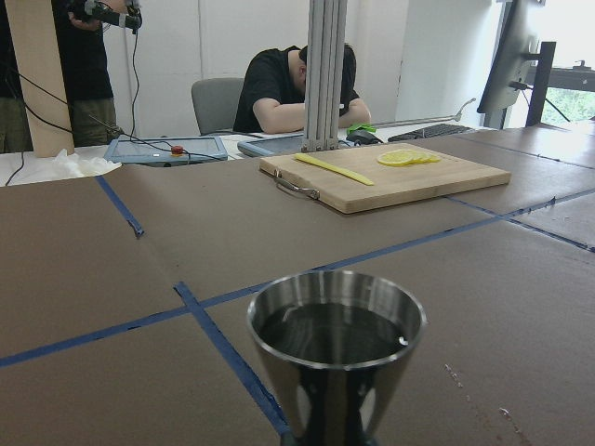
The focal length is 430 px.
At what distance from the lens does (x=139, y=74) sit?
2.39 m

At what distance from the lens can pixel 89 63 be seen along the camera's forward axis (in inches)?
56.01

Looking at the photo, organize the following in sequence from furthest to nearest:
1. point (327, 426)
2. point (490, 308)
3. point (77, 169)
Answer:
1. point (77, 169)
2. point (490, 308)
3. point (327, 426)

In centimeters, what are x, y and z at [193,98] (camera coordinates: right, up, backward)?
(-48.9, 59.5, -203.0)

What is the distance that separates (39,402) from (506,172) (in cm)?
66.9

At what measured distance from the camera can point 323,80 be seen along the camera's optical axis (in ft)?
2.51

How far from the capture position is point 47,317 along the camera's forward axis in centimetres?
32.0

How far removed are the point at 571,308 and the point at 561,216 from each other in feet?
0.81

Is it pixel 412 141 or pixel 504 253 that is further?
pixel 412 141

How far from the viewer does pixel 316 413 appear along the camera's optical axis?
0.563ft

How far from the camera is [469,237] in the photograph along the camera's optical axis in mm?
484

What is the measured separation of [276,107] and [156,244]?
114.5 cm

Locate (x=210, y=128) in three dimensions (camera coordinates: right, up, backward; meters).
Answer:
(-0.421, 0.467, -2.083)

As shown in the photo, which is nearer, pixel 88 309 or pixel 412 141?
pixel 88 309

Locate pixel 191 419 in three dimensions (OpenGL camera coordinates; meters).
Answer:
(-0.058, -0.107, -0.238)

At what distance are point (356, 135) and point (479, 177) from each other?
2.652 feet

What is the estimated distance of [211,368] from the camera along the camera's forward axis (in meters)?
0.28

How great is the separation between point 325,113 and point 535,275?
0.49 meters

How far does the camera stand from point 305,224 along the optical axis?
50.4cm

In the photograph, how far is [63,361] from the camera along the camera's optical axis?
27.6 centimetres

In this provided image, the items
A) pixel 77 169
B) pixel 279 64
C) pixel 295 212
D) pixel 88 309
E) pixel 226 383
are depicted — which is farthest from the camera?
pixel 279 64

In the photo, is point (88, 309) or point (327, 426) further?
point (88, 309)

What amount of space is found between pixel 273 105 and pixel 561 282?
1245 mm
